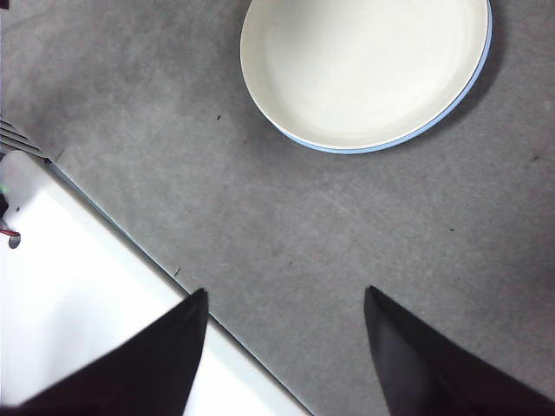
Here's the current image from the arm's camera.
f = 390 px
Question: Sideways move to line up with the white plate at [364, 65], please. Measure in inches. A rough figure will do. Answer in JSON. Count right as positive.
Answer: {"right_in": 3}

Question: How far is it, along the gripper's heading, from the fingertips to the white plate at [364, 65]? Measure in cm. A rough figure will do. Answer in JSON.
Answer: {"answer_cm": 26}

